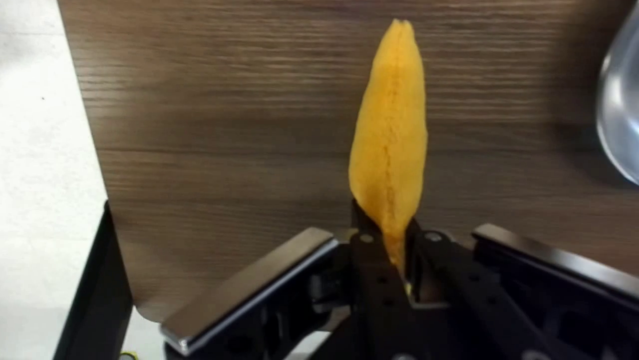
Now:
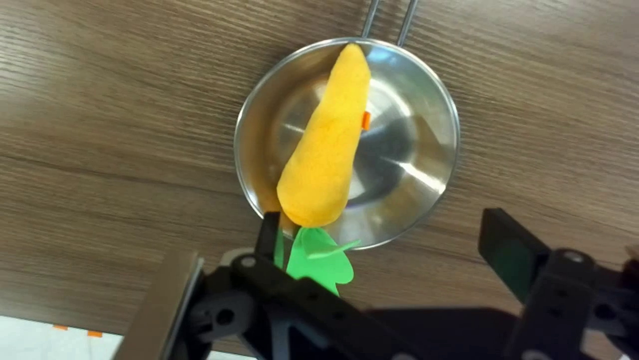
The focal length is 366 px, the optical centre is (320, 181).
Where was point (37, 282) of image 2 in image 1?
hidden
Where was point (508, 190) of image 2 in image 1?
out of view
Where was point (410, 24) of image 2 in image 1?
out of view
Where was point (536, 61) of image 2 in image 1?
out of view
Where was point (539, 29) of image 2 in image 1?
out of view
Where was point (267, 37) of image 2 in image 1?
out of view
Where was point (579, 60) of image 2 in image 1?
out of view
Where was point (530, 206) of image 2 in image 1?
out of view
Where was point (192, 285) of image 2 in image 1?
on the gripper
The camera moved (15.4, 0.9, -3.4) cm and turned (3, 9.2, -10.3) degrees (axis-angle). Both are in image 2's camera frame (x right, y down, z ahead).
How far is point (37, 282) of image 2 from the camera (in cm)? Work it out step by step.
In image 1: hidden, so can't triangulate
Estimated depth ≈ 29.6 cm
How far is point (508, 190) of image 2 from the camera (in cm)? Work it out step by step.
In image 1: out of view, so can't triangulate
Estimated depth ≈ 27.1 cm
